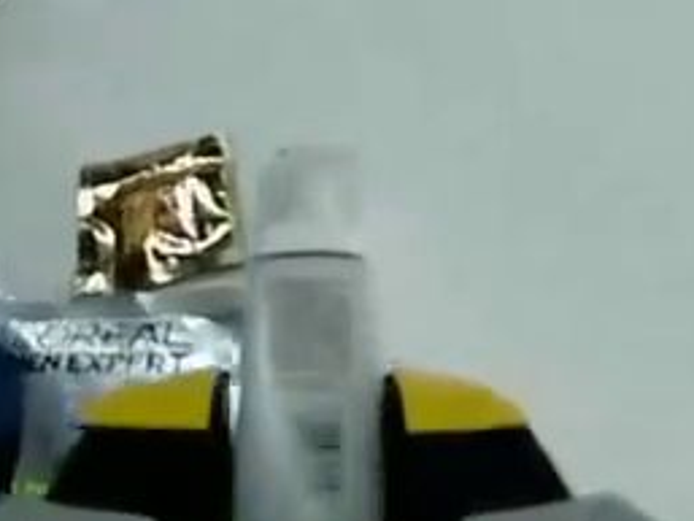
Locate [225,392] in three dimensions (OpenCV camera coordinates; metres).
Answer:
(-0.024, 0.027, 0.110)

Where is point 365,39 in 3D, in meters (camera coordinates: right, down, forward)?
(0.009, -0.098, 0.239)

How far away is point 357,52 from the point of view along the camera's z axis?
0.234 m

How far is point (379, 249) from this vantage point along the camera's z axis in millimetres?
174

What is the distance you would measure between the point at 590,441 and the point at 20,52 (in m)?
0.361

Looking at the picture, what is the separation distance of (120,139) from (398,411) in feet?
0.596

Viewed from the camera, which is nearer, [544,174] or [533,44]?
[544,174]

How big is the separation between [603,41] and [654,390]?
0.152 meters

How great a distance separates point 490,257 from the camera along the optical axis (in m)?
0.165

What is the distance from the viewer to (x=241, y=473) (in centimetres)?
10.0

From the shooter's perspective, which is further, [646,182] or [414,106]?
[414,106]

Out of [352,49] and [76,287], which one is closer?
[76,287]

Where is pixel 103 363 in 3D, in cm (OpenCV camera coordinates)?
(-7.4, 3.5, 16.5)

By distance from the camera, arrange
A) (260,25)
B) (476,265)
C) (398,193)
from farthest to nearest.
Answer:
1. (260,25)
2. (398,193)
3. (476,265)

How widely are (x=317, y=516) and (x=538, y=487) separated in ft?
0.122

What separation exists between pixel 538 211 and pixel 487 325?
42mm

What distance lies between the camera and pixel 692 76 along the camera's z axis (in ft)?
0.621

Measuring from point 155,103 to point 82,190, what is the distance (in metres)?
0.055

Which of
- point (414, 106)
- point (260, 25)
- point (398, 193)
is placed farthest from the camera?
point (260, 25)

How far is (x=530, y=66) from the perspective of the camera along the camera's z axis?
0.209m

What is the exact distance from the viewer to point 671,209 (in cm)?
16.0

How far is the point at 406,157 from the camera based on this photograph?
0.636 ft

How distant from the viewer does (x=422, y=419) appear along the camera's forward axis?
0.329 feet
